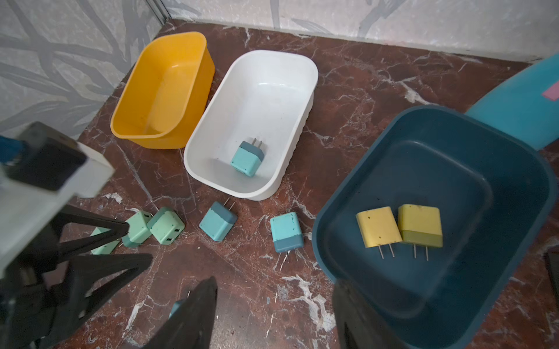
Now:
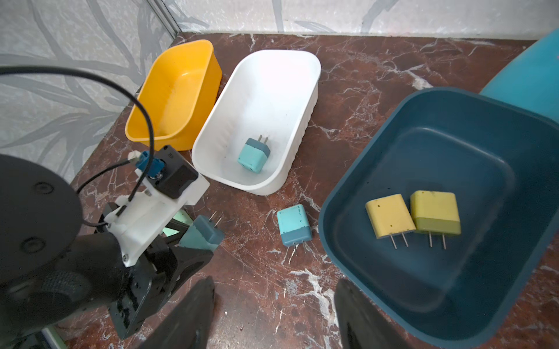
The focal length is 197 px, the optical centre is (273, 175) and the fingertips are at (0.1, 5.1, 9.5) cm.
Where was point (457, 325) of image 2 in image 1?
[437, 331]
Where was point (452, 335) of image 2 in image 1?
[431, 341]
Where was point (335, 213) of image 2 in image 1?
[327, 222]
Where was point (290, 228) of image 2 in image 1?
[283, 235]
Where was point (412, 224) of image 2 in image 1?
[398, 236]
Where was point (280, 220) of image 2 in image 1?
[273, 227]
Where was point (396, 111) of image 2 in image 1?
[391, 125]
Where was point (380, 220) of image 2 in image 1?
[369, 231]
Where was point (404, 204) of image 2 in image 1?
[393, 216]
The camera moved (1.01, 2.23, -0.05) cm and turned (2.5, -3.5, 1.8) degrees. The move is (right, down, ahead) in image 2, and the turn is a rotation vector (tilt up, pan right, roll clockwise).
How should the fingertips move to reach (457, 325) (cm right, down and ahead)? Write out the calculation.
Same point in image 1: (437, 331)
Lens distortion: small, but non-square pixels can throw off triangulation
Depth ≈ 17.7 cm
Right of the camera ≈ 16.7 cm
Down from the camera ≈ 12.6 cm
From the fingertips = (right, down, depth) - fingertips = (16.7, 12.6, 17.7) - (0.1, 5.1, 9.5) = (16.6, 7.5, 8.2) cm
Between the fingers? no
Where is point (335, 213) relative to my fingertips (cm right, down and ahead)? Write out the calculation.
Same point in image 1: (327, 222)
Lens distortion: small
With the camera's turn undone = (327, 222) rotated by (-2.5, 3.5, -1.8) degrees = (343, 230)
Parallax in y = 230 - 213 = 17 px
Pixels from centre = 230 - 175 = 55 px
Depth = (focal length * move down - pixels from centre * move ahead) / parallax = (197 * 2.23 - 55 * (-0.05)) / 17 = (439.31 - (-2.75)) / 17 = 442.06 / 17 = 26.0 cm
Right of the camera ≈ 8.2 cm
Down from the camera ≈ 4.6 cm
From the fingertips = (right, down, depth) - fingertips = (8.2, 4.6, 26.0) - (0.1, 5.1, 9.5) = (8.1, -0.5, 16.5) cm
Between the fingers? no
